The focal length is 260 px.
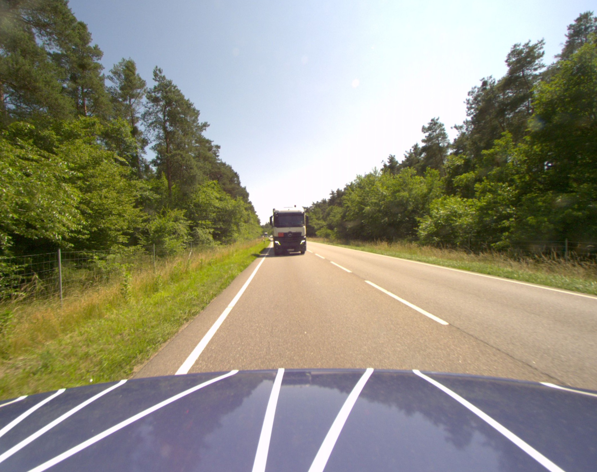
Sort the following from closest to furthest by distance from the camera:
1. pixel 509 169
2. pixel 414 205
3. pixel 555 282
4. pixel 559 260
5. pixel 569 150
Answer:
pixel 555 282
pixel 559 260
pixel 569 150
pixel 509 169
pixel 414 205

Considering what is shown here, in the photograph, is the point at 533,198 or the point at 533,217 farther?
the point at 533,198

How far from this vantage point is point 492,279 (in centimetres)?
910

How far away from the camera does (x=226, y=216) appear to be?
3818 cm

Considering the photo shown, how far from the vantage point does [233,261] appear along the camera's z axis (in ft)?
51.6

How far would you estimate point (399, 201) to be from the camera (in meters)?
31.3

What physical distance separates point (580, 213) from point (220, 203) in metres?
30.3

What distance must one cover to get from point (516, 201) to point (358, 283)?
1342 cm

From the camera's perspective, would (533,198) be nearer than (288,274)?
No

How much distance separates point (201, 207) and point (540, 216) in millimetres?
28868

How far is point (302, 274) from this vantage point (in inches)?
431

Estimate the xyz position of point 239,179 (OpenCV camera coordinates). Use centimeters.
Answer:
(-1430, -1358, 6198)

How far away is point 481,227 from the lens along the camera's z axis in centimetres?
1645

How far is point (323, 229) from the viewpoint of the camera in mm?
75900

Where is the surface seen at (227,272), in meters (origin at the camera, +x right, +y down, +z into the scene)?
(-3.09, 1.57, 11.14)

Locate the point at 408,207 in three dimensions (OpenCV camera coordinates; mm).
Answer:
(13035, -3450, 32411)

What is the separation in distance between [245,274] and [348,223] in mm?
36730

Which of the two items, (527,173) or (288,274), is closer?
(288,274)

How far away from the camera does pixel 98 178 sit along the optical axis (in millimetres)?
11693

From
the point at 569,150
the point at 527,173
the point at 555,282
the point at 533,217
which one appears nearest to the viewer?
the point at 555,282

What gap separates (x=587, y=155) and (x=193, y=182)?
3001 centimetres

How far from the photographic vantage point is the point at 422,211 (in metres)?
32.9

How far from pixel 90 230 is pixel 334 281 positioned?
11.7 metres
